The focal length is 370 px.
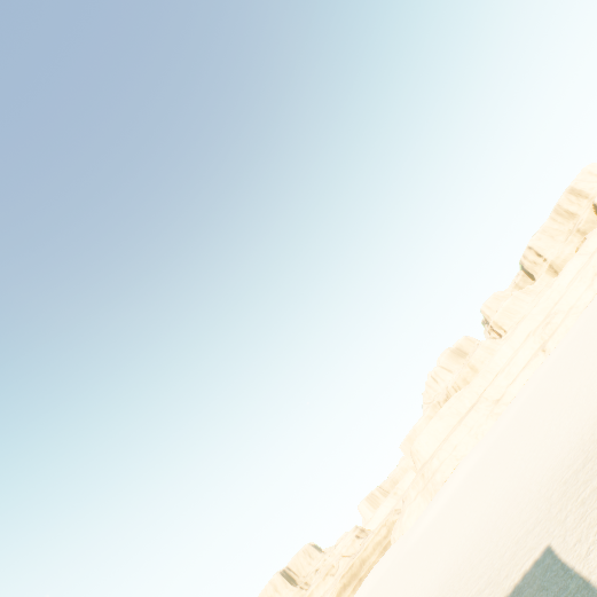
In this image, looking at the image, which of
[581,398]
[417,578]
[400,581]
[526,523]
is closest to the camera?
[526,523]

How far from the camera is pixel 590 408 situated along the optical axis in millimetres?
22045

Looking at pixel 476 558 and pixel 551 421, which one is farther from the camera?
pixel 551 421

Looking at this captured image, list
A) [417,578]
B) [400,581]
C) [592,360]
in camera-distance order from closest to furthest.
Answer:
[592,360]
[417,578]
[400,581]

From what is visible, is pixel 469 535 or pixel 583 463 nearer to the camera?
pixel 583 463

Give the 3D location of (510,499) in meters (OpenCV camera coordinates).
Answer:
(14.31, 13.28, 24.44)

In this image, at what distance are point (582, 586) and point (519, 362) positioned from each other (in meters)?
78.2

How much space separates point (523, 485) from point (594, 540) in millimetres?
14042

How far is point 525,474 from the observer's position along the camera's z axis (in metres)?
25.3

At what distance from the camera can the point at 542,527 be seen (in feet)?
53.3

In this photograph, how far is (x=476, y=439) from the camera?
7181 centimetres

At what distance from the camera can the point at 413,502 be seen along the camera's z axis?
253 feet

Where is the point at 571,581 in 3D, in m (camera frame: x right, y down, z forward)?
(8.51, 8.70, 11.36)

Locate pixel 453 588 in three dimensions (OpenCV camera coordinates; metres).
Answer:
(9.36, 17.12, 22.25)

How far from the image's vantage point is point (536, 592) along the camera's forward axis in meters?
12.8

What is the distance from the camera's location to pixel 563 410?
28358 mm

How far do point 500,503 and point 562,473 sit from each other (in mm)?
9234

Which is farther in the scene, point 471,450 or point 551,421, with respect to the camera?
point 471,450

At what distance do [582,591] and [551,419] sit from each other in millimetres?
23381

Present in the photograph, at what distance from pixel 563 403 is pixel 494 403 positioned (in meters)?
50.5

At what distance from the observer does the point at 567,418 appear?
83.2 feet

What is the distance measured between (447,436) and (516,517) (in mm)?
62726

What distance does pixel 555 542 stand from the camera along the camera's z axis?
14138mm
